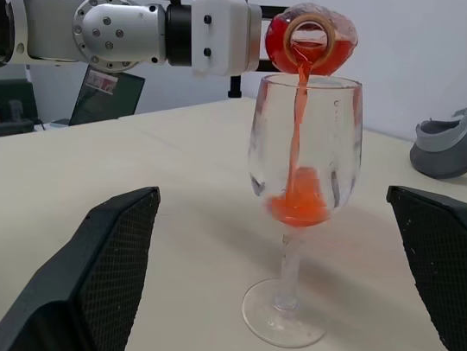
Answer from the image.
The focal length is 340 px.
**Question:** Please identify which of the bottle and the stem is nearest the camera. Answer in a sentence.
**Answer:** The bottle is nearer the lens.

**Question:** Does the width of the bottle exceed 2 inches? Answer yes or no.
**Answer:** No.

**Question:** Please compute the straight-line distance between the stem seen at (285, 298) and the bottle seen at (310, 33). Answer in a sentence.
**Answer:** That's roughly 7.5 inches.

